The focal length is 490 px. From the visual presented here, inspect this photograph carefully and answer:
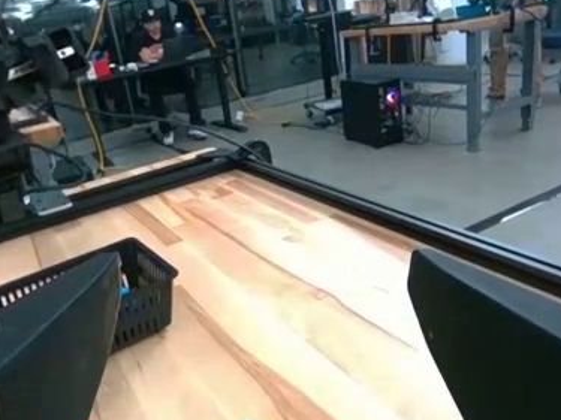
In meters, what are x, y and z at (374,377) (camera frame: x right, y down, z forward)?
(0.065, 0.118, 0.354)

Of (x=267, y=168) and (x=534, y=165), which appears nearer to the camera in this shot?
(x=267, y=168)

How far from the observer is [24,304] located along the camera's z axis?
0.076 metres

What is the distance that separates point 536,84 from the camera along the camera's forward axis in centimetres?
362.2

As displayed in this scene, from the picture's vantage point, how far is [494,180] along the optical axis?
2.903m

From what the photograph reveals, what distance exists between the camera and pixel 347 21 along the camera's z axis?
11.848 feet

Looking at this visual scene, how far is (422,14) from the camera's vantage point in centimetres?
342.5

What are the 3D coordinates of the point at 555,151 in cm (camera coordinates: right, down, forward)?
(169.5, -36.4, 318.1)

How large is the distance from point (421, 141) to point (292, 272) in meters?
3.441

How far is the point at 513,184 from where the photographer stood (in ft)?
9.202

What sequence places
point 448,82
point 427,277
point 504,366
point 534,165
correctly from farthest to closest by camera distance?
point 448,82 > point 534,165 > point 427,277 > point 504,366

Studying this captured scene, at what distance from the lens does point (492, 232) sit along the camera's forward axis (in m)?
2.364

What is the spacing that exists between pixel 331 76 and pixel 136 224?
4.283m

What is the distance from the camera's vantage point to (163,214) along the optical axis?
693 mm

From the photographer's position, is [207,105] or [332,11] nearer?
[332,11]

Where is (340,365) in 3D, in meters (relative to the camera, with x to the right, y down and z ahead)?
(0.043, 0.115, 0.369)

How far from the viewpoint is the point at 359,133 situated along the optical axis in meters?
3.726

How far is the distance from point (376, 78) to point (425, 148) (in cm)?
61.2

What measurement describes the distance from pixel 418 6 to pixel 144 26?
7.107ft

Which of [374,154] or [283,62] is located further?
[283,62]

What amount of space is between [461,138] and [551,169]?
0.825 metres

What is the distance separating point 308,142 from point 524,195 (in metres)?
1.839

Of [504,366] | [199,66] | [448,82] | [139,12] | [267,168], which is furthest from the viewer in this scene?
[199,66]
